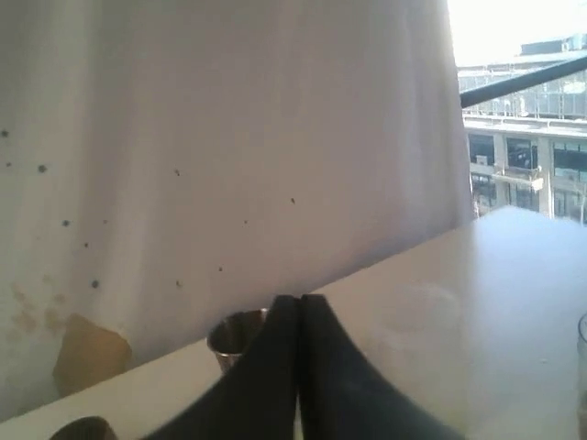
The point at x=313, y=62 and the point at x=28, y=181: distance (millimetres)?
Looks like 471 millimetres.

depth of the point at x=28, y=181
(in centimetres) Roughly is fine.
Depth: 63 centimetres.

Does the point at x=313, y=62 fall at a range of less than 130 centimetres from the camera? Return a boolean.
True

